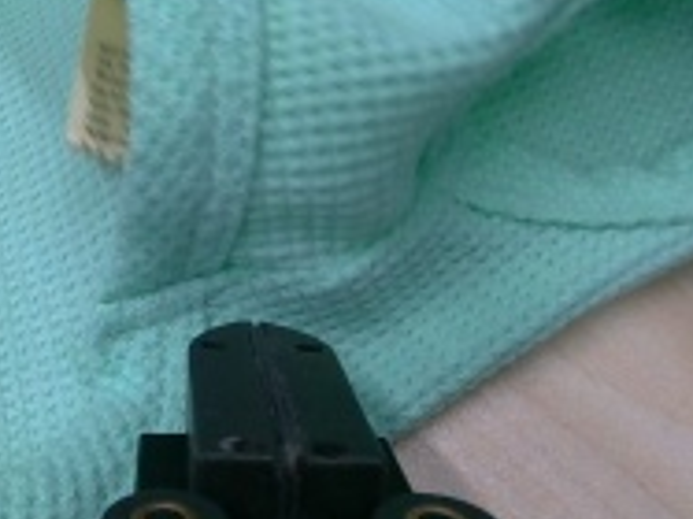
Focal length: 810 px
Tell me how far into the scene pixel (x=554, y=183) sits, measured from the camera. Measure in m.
Estimated at 0.113 metres.
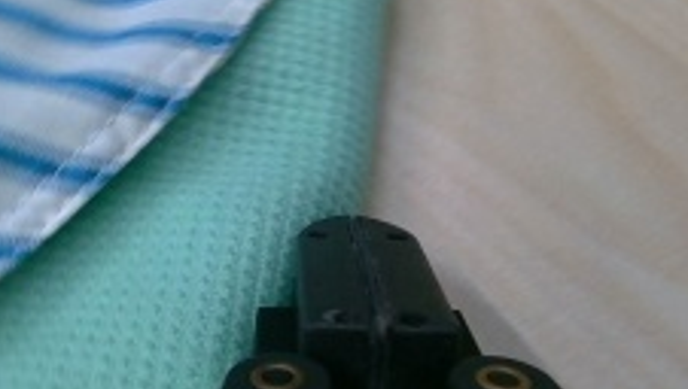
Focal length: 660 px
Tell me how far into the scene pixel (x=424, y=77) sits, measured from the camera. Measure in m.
Estimated at 0.136 metres.
